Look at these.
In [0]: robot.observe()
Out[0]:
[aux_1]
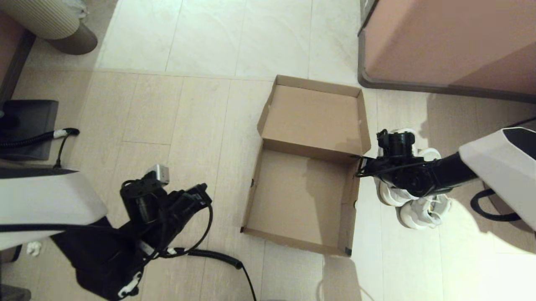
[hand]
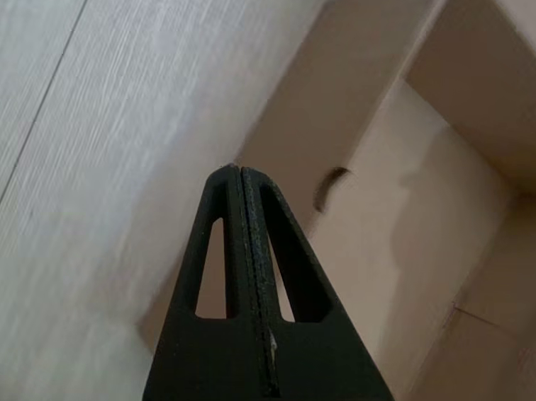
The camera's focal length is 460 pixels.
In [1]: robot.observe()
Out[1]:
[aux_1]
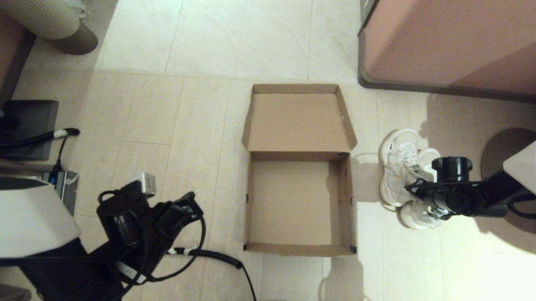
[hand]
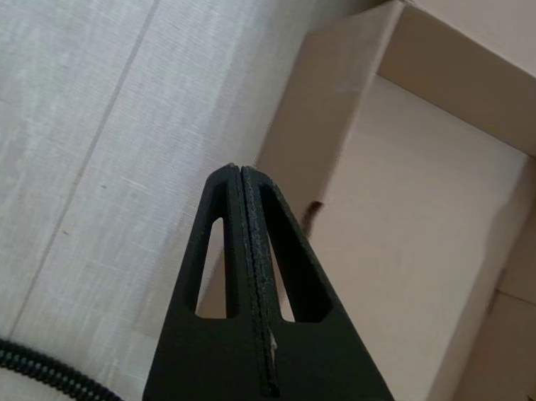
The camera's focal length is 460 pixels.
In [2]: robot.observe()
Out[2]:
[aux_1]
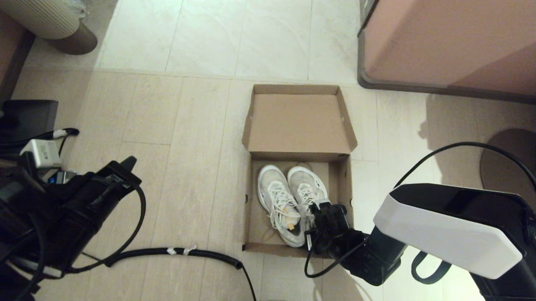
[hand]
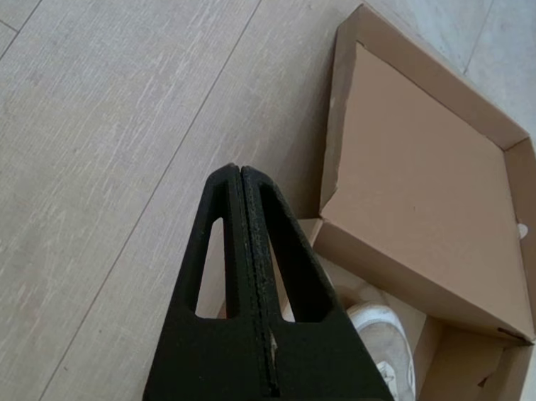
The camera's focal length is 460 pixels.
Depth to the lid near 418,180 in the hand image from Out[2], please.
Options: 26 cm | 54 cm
54 cm
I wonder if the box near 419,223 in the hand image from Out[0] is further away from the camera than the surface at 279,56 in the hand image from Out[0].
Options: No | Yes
Yes
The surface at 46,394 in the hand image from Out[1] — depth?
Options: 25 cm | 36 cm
36 cm
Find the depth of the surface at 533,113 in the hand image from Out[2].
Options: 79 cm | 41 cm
79 cm
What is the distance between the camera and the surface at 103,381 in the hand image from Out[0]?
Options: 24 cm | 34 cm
34 cm
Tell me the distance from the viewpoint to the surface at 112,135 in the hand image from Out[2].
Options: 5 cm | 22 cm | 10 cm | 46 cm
46 cm
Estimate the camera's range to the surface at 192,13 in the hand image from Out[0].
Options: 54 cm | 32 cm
32 cm
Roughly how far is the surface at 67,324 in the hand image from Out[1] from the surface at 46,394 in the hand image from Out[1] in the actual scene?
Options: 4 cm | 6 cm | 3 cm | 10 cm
6 cm
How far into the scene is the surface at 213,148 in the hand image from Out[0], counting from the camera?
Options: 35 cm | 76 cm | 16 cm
35 cm
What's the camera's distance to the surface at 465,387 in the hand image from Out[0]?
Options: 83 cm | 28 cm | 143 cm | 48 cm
48 cm
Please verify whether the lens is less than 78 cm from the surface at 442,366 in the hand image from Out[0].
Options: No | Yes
Yes
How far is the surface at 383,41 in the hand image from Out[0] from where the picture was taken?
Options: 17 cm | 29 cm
29 cm
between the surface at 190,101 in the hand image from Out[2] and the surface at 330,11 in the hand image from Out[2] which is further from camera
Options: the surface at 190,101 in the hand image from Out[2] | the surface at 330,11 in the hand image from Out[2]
the surface at 330,11 in the hand image from Out[2]
